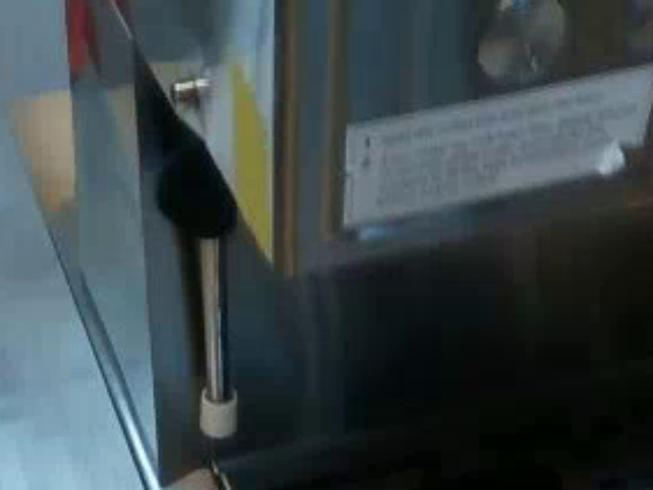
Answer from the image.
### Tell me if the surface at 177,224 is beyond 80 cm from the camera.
No

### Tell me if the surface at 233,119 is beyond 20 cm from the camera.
Yes

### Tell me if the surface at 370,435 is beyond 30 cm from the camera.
Yes

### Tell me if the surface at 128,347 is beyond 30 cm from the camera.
Yes

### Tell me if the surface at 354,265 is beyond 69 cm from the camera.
No

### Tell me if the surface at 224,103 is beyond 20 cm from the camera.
Yes

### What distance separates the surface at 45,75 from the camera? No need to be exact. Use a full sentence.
The distance between the lens and the surface at 45,75 is 83 cm.

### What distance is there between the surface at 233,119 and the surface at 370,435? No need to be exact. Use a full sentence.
As the crow flies, the surface at 233,119 to the surface at 370,435 is 22 cm.

